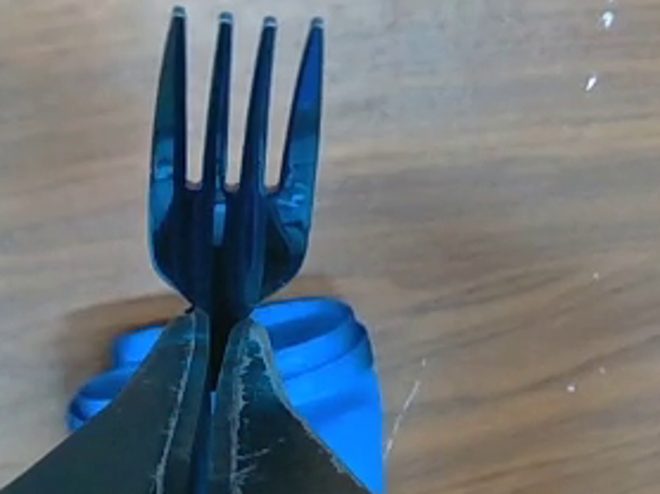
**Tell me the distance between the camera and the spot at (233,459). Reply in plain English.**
Its depth is about 9 cm.

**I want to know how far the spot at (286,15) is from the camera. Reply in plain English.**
Looks like 26 cm.

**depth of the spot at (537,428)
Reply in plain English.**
About 31 cm.

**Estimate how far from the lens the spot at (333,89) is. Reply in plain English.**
Depth: 26 cm.

